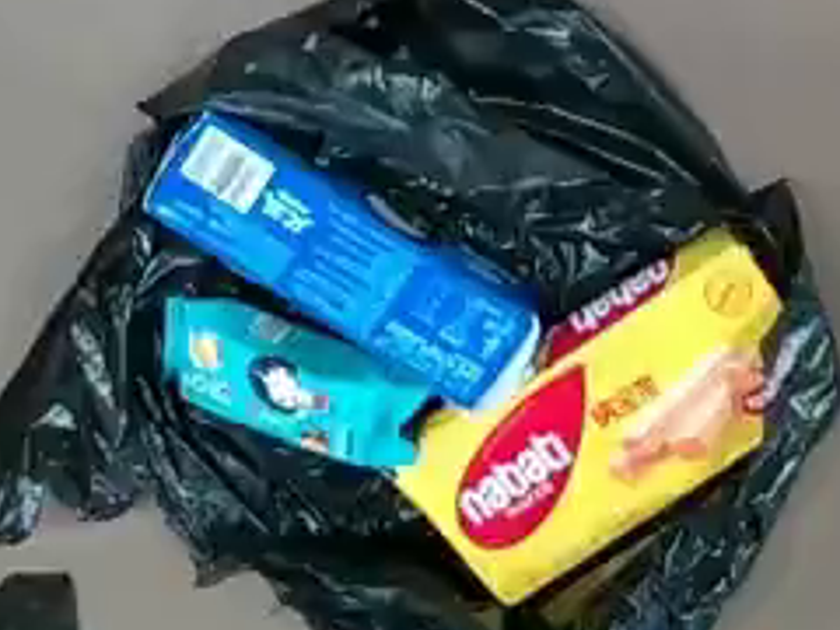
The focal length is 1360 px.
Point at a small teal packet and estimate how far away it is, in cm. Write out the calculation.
Pixel: (253, 369)
Edge pixels: (166, 336), (402, 424)
Apparent size = sqrt((402 - 166)^2 + (424 - 336)^2) = 252 px
True size ≈ 11.8 cm
Depth = focal length * true size / apparent size = 1360 * 11.8 / 252 = 63.7 cm
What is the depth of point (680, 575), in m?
0.626
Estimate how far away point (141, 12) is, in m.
0.641
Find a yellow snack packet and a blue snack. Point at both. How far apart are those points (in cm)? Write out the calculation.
Yellow snack packet: at (642, 404), depth ≈ 64.8 cm
Blue snack: at (267, 215), depth ≈ 59.9 cm
Offset in the image plane ≈ 19.1 cm
Depth offset = 64.8 - 59.9 = 4.9 cm
Distance = sqrt(offset in the image plane^2 + depth offset^2) = sqrt(19.1^2 + 4.9^2) = 19.7 cm
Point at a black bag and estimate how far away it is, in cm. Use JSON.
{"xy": [509, 127], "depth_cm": 57.8}
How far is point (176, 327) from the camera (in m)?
0.632
